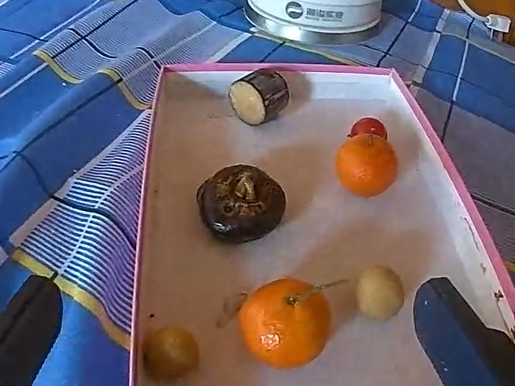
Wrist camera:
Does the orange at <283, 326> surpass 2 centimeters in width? yes
